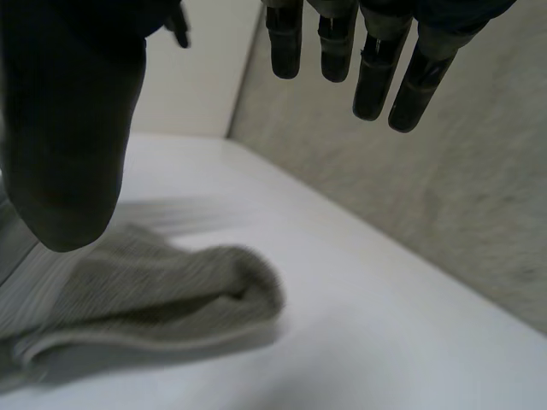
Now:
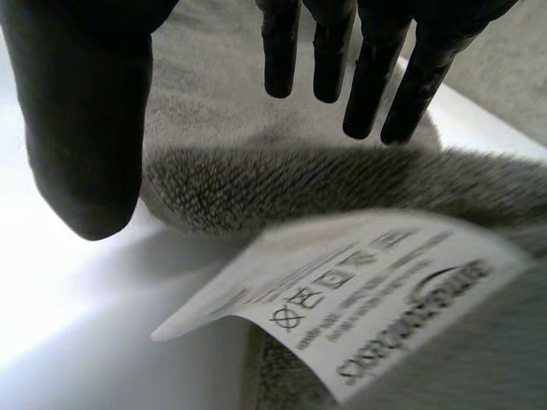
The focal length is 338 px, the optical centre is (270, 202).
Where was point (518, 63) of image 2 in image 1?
[491, 250]
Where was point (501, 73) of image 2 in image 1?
[478, 257]
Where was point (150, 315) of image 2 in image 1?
out of view
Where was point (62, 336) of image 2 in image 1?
out of view
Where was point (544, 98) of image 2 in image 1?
[524, 284]
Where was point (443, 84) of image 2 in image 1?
[427, 264]
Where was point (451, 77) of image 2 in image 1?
[434, 257]
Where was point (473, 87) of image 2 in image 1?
[456, 268]
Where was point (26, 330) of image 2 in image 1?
out of view
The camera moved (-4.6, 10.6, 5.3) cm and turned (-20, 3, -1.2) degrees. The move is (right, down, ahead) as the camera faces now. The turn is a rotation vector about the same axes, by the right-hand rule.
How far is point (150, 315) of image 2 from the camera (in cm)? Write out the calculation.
Same point in image 1: out of view, so can't triangulate
Estimated depth ≈ 24.3 cm
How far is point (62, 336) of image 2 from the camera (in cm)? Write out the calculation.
Same point in image 1: out of view, so can't triangulate
Estimated depth ≈ 22.2 cm
